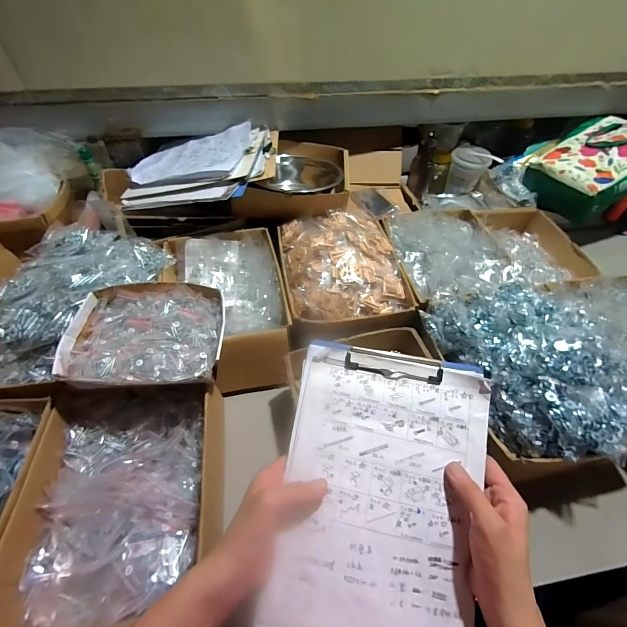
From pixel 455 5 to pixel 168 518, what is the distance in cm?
113.9

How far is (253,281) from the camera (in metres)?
0.73

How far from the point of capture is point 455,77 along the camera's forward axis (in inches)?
32.22

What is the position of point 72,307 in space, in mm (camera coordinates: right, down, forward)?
(-413, -10, 546)

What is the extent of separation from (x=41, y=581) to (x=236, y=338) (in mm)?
411

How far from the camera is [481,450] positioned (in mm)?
357

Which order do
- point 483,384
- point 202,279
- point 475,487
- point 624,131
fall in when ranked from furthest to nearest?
point 624,131, point 202,279, point 483,384, point 475,487

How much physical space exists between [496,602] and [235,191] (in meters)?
0.74

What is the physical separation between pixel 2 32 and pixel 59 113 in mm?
148

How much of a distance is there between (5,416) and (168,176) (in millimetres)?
579

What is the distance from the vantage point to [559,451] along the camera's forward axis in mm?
460

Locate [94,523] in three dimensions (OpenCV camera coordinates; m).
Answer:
(-0.308, 0.295, 0.448)

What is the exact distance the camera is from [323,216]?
76.7cm

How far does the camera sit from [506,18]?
732mm

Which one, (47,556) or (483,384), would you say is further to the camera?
(47,556)

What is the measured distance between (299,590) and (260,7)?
978mm

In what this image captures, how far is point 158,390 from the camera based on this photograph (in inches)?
22.33

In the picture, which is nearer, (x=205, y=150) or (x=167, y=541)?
(x=167, y=541)

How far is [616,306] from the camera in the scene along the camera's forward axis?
0.67 metres

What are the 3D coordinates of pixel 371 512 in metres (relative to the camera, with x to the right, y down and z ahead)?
(0.062, 0.214, 0.342)

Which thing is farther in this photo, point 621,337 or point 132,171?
point 132,171

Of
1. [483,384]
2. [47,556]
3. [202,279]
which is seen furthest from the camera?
[202,279]

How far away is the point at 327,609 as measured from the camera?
1.036 ft
